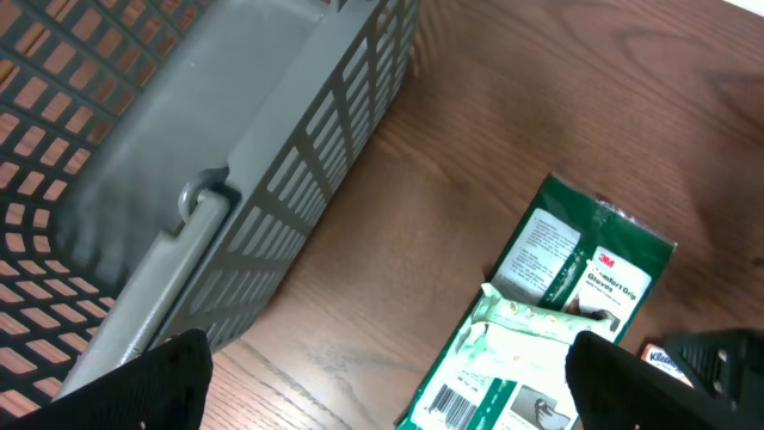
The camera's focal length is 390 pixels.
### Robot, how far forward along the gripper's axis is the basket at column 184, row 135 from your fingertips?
33.0 centimeters

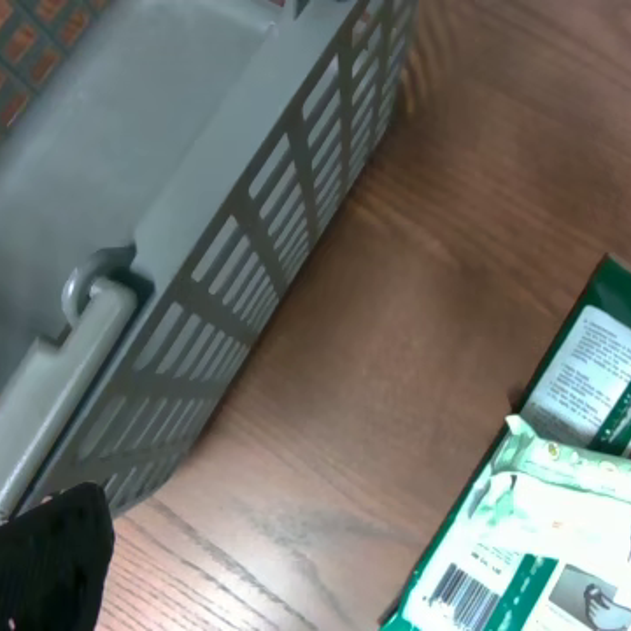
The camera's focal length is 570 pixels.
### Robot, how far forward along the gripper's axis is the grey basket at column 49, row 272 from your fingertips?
29.8 centimeters

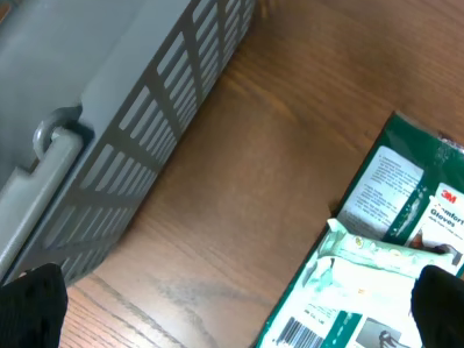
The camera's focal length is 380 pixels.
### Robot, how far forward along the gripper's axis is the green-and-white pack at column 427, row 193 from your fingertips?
25.4 centimeters

